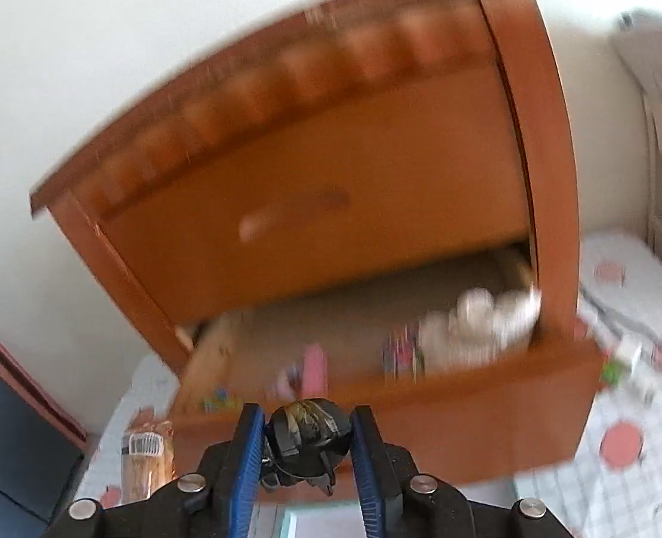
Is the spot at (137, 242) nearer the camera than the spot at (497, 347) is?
No.
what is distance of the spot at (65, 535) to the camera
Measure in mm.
Roughly 43 millimeters.
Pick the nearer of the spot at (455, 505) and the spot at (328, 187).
The spot at (455, 505).
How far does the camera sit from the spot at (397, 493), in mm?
Roughly 70 millimeters.
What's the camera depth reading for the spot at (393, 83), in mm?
Roughly 242 millimeters.
